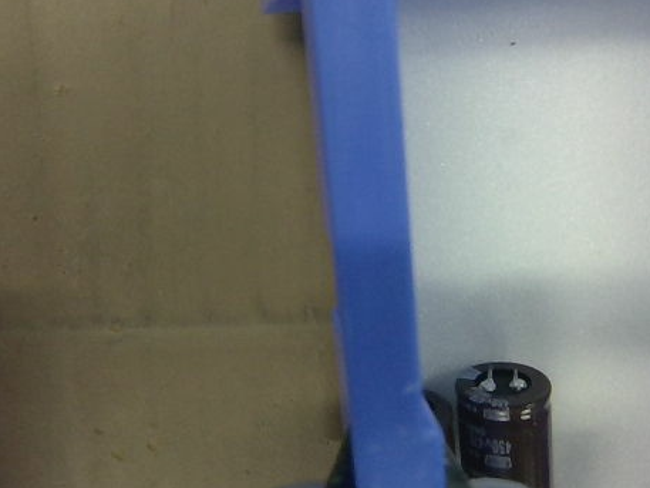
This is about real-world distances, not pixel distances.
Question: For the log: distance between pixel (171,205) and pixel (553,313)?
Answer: roughly 139 millimeters

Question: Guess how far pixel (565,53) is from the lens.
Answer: 198 millimeters, roughly.

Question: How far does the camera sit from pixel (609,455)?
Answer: Somewhere near 233 millimeters.

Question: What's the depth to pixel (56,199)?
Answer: Depth: 238 millimeters.

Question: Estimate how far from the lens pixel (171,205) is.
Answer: Around 241 millimeters.

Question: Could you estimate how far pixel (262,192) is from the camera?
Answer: About 243 millimeters.

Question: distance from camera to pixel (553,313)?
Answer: About 217 millimeters from the camera.

